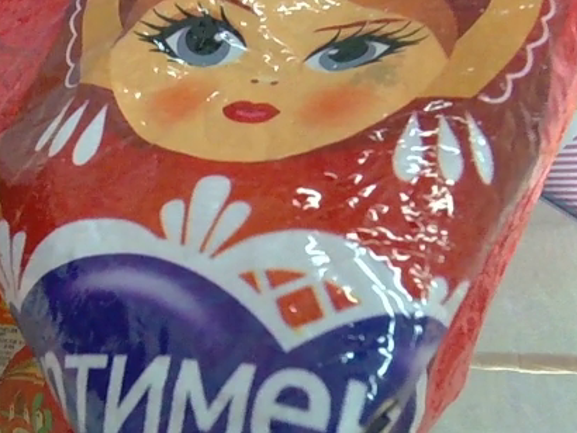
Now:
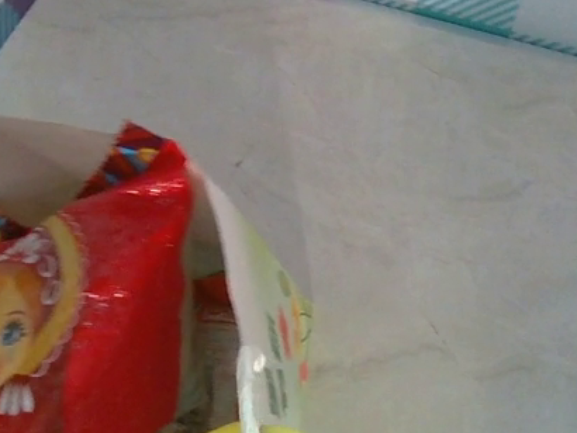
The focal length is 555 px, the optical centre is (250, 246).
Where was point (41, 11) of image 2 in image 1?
out of view
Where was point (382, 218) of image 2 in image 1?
hidden
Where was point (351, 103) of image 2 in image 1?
hidden
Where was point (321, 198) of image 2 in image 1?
hidden
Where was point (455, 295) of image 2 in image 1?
hidden
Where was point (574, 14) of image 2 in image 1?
hidden
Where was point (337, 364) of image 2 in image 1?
hidden
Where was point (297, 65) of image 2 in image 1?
hidden
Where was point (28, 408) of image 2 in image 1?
moved
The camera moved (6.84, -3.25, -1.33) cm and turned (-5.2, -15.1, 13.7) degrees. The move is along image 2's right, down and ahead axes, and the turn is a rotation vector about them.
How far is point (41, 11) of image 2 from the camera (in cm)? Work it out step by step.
In image 1: out of view, so can't triangulate
Depth ≈ 60.0 cm
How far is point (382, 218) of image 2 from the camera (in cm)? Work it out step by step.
In image 1: hidden, so can't triangulate
Depth ≈ 43.9 cm
